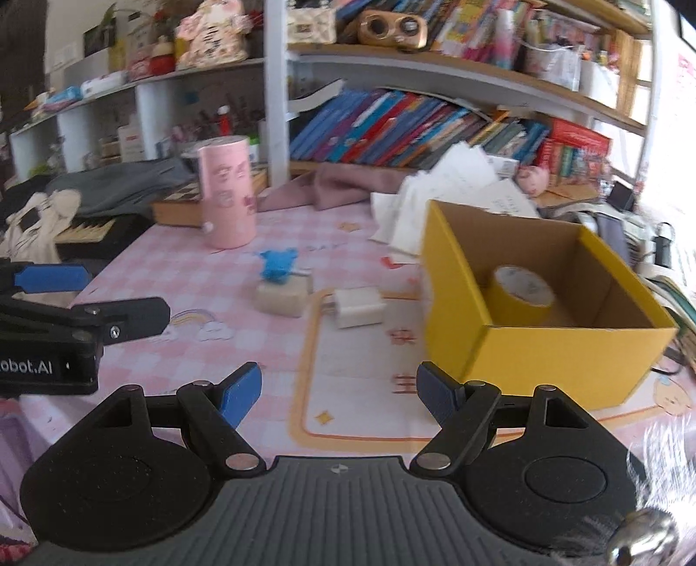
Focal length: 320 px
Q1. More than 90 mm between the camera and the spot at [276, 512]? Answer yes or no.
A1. no

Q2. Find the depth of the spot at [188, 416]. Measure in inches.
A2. ~2.8 in

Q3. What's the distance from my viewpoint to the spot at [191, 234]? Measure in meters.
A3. ~0.528 m

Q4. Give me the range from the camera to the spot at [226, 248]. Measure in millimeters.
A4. ~483 mm

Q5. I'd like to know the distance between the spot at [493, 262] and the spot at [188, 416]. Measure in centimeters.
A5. ~40.9 cm

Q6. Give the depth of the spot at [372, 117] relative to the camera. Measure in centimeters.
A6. ~68.0 cm

